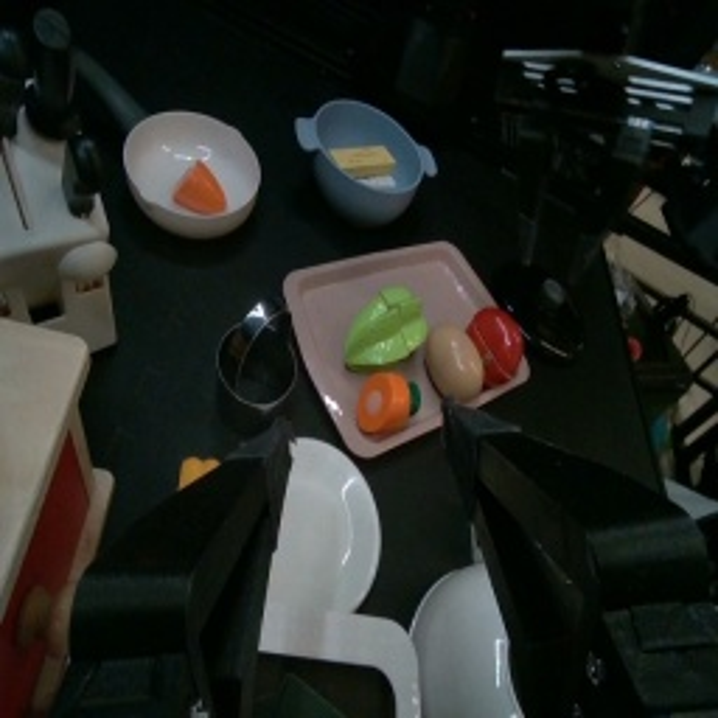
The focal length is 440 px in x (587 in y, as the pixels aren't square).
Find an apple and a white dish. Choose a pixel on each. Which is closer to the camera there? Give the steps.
Apple: at (497, 343), depth ≈ 43.1 cm
White dish: at (332, 551), depth ≈ 31.5 cm
Comparison: 31.5 < 43.1
Closer to the camera: white dish
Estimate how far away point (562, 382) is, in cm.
49.7
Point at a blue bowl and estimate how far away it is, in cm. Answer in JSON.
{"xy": [366, 203], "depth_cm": 47.5}
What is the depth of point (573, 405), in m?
0.484
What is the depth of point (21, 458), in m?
0.182
